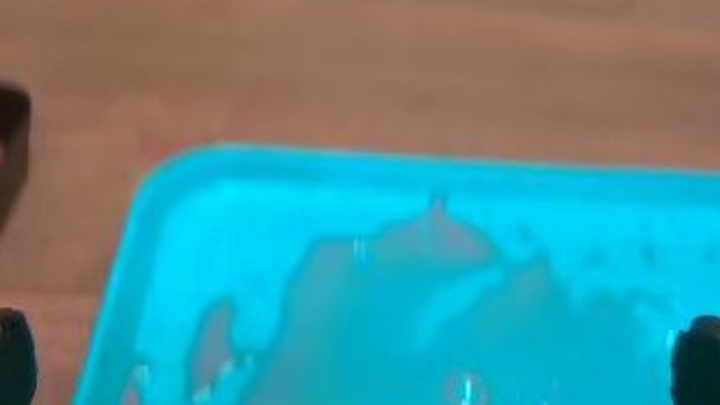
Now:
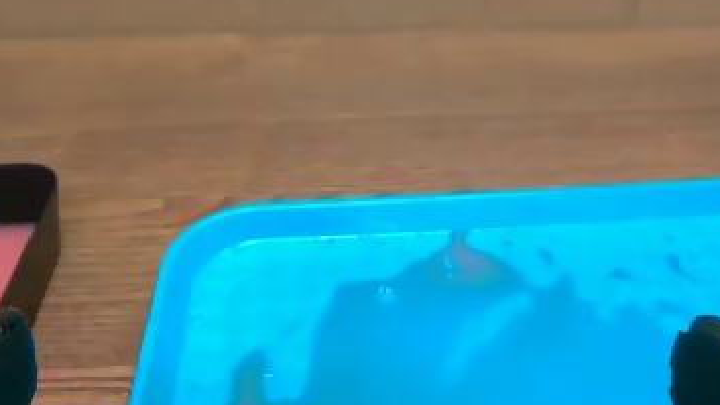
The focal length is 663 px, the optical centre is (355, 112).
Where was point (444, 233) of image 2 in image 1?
[424, 196]
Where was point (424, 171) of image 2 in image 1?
[408, 135]
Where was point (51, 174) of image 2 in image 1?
[25, 95]
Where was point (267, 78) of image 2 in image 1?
[256, 24]
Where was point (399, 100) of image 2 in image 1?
[389, 62]
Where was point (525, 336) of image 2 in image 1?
[498, 307]
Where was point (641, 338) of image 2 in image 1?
[611, 320]
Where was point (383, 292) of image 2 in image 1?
[359, 248]
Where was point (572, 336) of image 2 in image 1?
[544, 312]
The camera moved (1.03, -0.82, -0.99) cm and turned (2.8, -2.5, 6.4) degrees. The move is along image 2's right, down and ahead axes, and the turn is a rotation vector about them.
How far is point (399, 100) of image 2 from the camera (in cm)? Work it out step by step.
Match in image 1: (389, 62)
Lens distortion: small
Corrected for the turn = (389, 62) rotated by (-2.8, 2.5, -6.4) degrees = (414, 89)
Disparity in x = 414 − 399 = 15 px
Pixels from centre = 414 − 355 = 59 px
Depth = (focal length × move right − pixels from centre × move ahead) ÷ disparity = (663 × 1.03 − 59 × (-0.99)) ÷ 15 = (682.89 − (-58.41)) ÷ 15 = 741.3 ÷ 15 = 49.4 cm
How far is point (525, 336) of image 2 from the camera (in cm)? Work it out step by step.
Match in image 1: (498, 307)
Lens distortion: small
Corrected for the turn = (498, 307) rotated by (-2.8, 2.5, -6.4) degrees = (554, 326)
Disparity in x = 554 − 525 = 29 px
Pixels from centre = 554 − 355 = 199 px
Depth = (focal length × move right − pixels from centre × move ahead) ÷ disparity = (663 × 1.03 − 199 × (-0.99)) ÷ 29 = (682.89 − (-197.01)) ÷ 29 = 879.9 ÷ 29 = 30.3 cm
